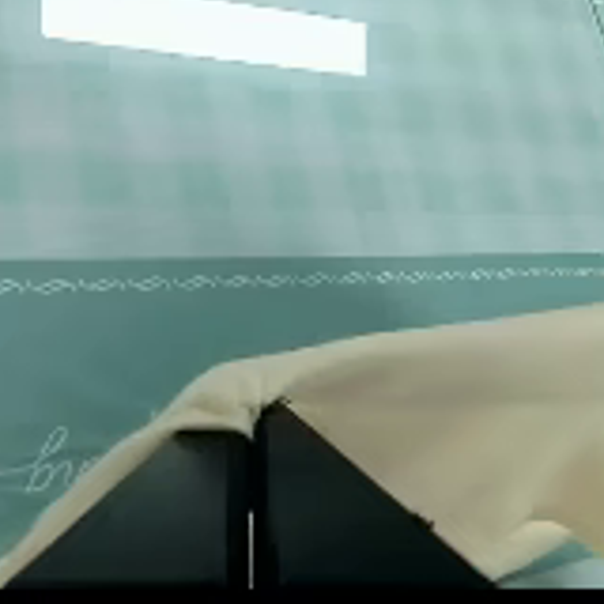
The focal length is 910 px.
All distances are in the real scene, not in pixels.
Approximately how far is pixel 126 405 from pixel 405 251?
291mm

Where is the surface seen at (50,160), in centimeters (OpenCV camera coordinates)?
(-17.1, -9.6, 60.8)

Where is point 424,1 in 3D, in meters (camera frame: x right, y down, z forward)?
(0.120, -0.295, 0.890)

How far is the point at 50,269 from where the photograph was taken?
1.902ft

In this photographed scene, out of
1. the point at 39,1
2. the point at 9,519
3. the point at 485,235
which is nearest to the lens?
the point at 9,519

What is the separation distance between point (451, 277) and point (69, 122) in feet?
1.123

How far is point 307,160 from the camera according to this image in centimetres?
73.4

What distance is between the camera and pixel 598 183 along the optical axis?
3.077 ft

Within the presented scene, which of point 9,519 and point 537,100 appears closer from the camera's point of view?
point 9,519

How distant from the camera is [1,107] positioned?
0.604 metres

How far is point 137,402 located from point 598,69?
2.260ft

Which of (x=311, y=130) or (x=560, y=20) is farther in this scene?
(x=560, y=20)

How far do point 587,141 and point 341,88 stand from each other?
311 millimetres

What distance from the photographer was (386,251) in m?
0.748

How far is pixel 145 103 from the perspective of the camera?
66.7cm

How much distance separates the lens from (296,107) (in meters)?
0.748

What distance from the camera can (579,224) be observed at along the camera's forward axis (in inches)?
35.39

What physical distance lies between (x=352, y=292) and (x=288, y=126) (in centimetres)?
14.6

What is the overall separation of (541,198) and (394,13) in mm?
226

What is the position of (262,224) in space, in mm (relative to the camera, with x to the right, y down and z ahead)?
(-30, -59, 687)

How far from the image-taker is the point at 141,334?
60.0cm

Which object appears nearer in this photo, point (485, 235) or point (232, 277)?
point (232, 277)

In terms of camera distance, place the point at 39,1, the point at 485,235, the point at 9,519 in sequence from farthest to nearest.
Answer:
1. the point at 485,235
2. the point at 39,1
3. the point at 9,519
